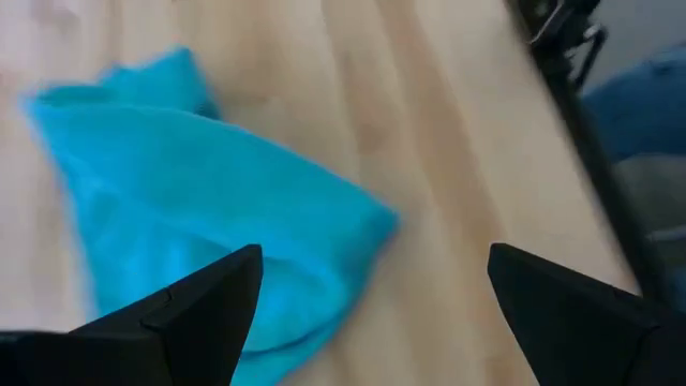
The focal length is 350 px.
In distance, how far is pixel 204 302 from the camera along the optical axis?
7.1 centimetres

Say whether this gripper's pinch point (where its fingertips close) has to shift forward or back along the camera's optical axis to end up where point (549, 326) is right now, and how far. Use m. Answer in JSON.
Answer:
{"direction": "back", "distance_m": 0.029}

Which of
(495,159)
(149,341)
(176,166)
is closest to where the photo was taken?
(149,341)

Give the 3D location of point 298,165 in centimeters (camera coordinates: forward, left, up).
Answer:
(21.3, 2.9, 1.9)

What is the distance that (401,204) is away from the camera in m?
0.233

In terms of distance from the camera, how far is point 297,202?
206 mm

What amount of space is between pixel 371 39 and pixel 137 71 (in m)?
0.169

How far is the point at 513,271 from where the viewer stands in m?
0.093

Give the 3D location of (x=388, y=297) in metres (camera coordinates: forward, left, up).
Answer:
(0.218, -0.027, -0.063)

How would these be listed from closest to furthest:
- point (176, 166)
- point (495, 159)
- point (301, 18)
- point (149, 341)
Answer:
point (149, 341) → point (176, 166) → point (495, 159) → point (301, 18)

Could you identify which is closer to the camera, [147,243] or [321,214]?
[321,214]

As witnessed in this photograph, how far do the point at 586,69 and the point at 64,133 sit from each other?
33.9 centimetres

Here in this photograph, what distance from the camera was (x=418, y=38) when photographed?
26.7cm

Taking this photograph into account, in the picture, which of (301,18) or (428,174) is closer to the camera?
(428,174)

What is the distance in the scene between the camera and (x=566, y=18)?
0.213 m

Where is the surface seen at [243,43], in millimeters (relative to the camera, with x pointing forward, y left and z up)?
(283, 84, 125)

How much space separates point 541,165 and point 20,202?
0.383 m

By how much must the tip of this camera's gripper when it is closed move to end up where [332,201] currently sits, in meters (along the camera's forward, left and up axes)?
(0.097, 0.018, 0.016)

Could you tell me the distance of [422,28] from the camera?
10.59 inches

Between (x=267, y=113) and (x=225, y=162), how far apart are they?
7.2 centimetres

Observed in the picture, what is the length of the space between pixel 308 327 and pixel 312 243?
0.166 feet

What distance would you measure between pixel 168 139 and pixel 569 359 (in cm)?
21.0

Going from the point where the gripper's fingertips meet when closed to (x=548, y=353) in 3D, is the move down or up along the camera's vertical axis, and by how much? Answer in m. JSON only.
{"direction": "down", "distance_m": 0.018}

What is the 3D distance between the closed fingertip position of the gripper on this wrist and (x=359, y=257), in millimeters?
99

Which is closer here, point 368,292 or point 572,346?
point 572,346

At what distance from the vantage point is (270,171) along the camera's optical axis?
0.686 ft

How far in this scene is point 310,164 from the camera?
214mm
